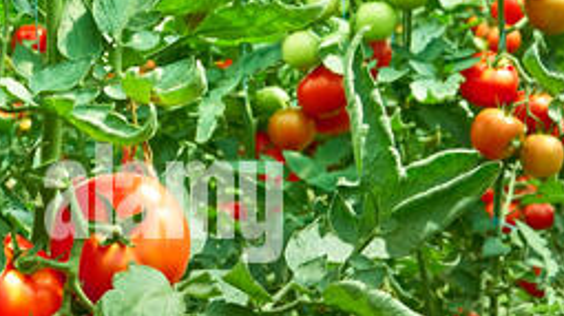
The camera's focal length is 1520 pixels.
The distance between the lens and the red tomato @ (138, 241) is 95 cm.
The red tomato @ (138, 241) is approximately 9 cm in width.
